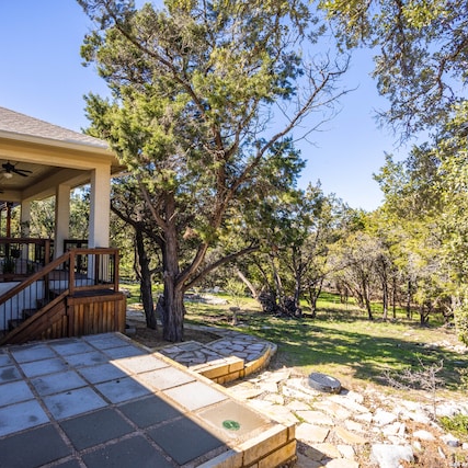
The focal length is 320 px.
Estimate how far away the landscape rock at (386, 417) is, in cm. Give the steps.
Endpoints: (373, 417), (397, 417)
Actual span ~ 35.1 cm
Span in pixels = 397 - 373 = 24 px
Distance = focal length * actual span / span in pixels = 320 * 35.1 / 24 = 468.0 cm
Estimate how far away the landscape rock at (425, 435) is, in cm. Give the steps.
Endpoints: (412, 434), (435, 437)
Actual span ~ 29.8 cm
Span in pixels = sqrt((435 - 412)**2 + (437 - 434)**2) = 23 px
Distance = focal length * actual span / span in pixels = 320 * 29.8 / 23 = 414.6 cm
